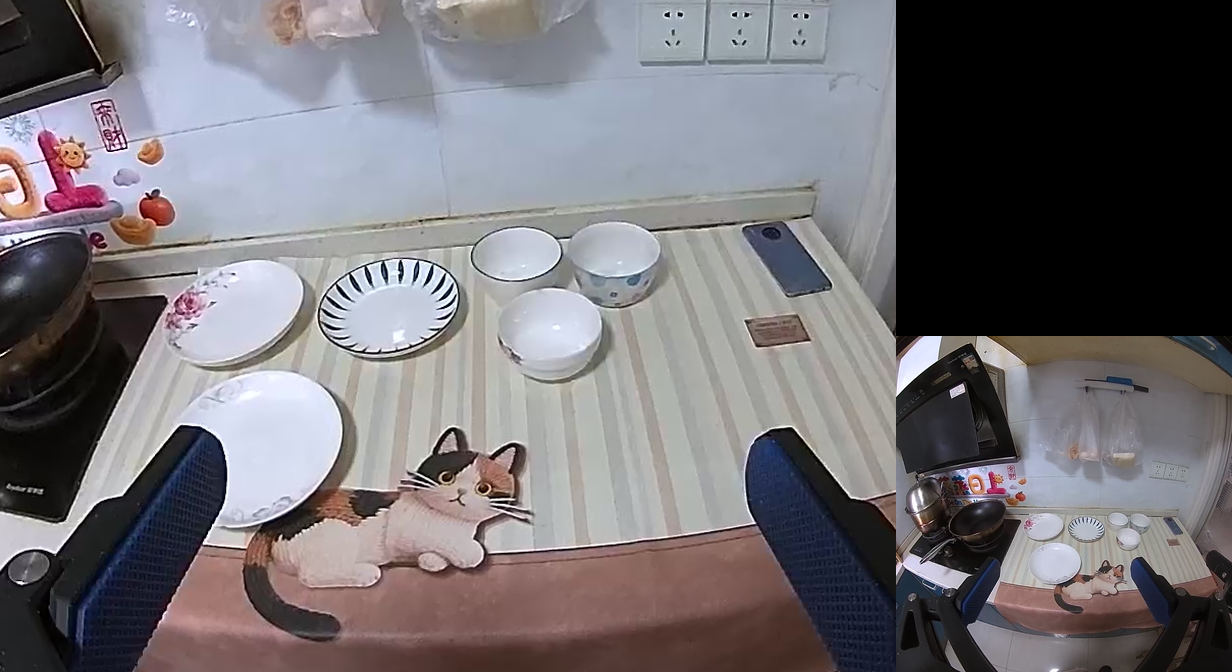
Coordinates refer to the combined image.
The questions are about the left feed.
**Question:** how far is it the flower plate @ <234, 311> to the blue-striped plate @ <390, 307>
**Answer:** around 22.8 centimeters

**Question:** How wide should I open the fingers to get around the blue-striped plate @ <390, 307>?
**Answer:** around 18.4 centimeters

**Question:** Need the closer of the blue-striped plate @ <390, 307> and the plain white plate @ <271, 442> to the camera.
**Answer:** the plain white plate

